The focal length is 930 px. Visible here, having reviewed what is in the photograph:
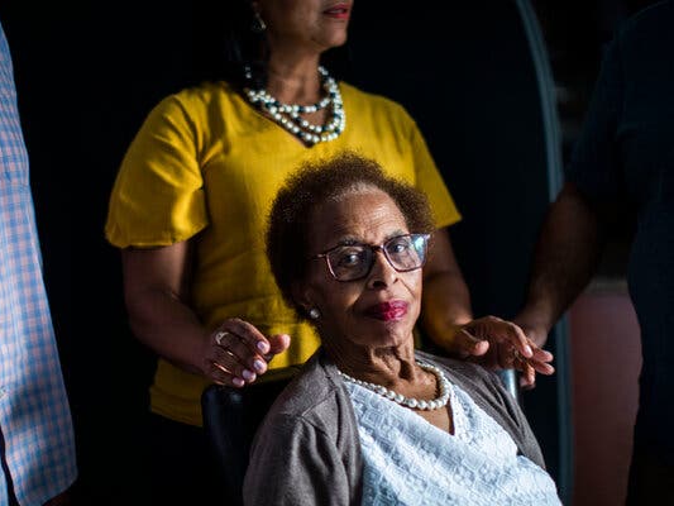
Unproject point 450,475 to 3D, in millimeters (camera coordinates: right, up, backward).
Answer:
(168, -328, -1366)

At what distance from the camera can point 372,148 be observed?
1.84m

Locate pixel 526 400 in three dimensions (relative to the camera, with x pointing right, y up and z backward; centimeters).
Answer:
(48, -37, -234)

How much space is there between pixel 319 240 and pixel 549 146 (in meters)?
1.04

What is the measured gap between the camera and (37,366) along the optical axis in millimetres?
1528

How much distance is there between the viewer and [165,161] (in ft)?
5.53

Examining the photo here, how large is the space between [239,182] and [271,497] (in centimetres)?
66

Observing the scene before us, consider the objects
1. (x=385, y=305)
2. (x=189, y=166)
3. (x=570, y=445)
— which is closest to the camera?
(x=385, y=305)

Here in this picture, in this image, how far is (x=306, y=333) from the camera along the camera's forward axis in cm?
175

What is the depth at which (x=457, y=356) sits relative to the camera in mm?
1688

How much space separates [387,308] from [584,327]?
135cm

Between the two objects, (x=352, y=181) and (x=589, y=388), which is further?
(x=589, y=388)

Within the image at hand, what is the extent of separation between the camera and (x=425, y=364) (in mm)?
1555

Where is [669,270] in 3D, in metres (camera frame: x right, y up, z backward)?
(0.58, -0.03, -1.60)

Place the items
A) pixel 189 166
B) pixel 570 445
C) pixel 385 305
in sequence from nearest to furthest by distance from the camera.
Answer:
pixel 385 305 → pixel 189 166 → pixel 570 445

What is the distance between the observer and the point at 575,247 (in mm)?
1860

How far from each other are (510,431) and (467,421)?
10 centimetres

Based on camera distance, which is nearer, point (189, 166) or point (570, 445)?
point (189, 166)

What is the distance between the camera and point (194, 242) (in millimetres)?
1759

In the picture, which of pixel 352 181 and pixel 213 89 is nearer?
pixel 352 181

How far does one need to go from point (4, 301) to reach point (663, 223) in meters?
1.11

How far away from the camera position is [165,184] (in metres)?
1.67

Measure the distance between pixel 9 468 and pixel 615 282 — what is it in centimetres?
191
